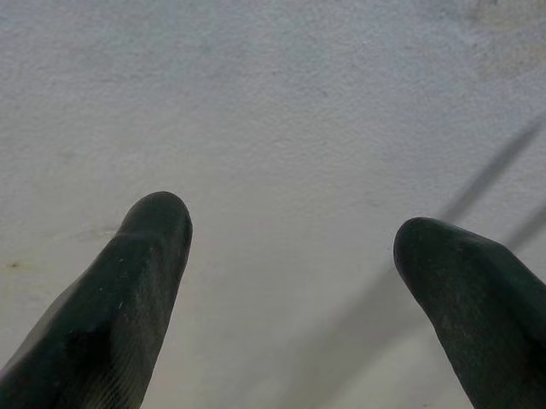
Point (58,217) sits 21.2 centimetres from the camera.
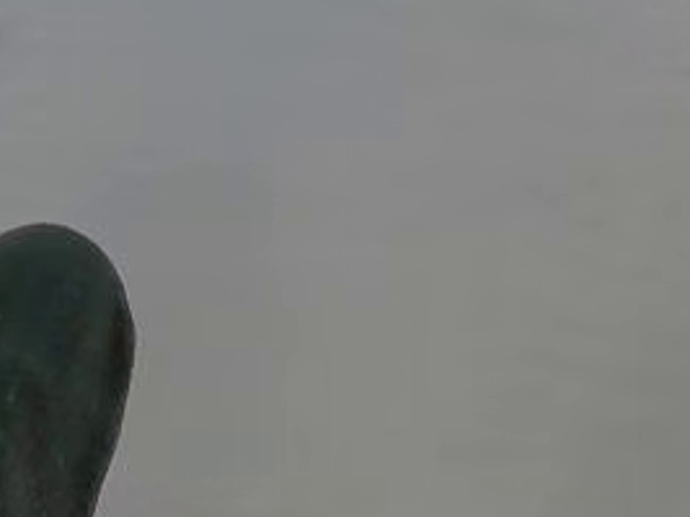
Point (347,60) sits 44.4 centimetres from the camera.
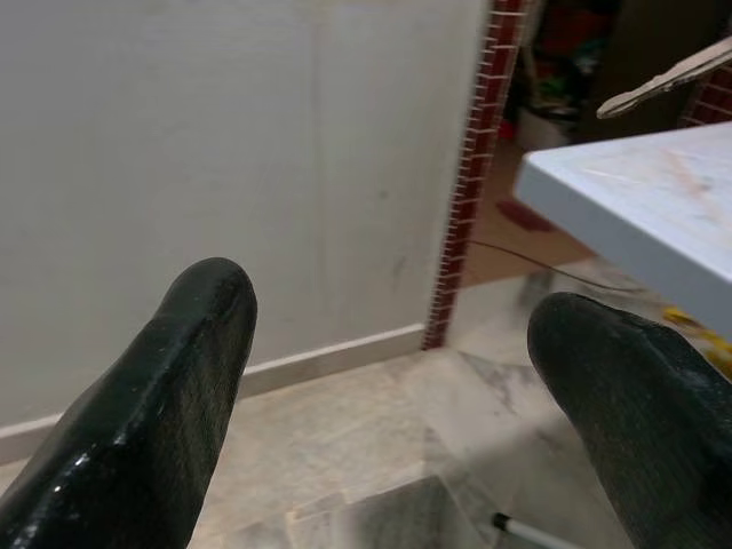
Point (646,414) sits 6.8 centimetres from the camera.
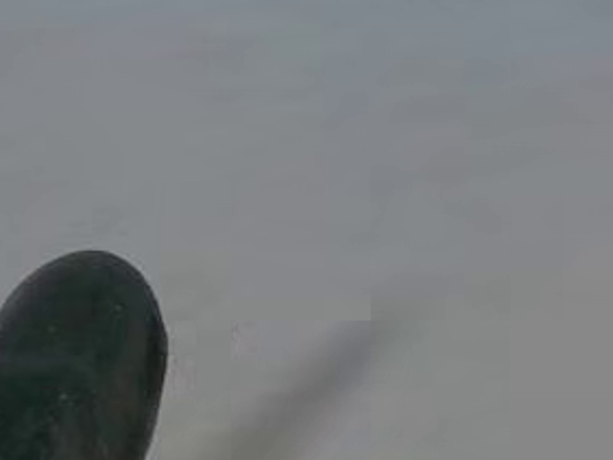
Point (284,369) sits 29.4 centimetres from the camera.
